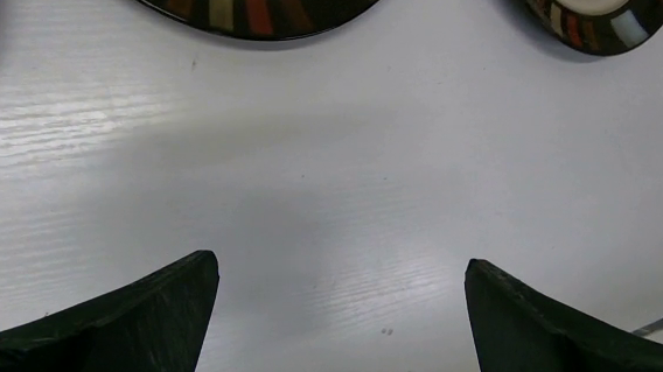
Operator: Is the dark-rimmed plate located at (615,33) sitting left or right of the fingertips?
A. right
B. left
Robot: A.
Operator: How much approach distance remains between the fingertips and the dark-rimmed plate located at (615,33)?
A. 12 centimetres
B. 54 centimetres
C. 116 centimetres
D. 25 centimetres
Robot: D.
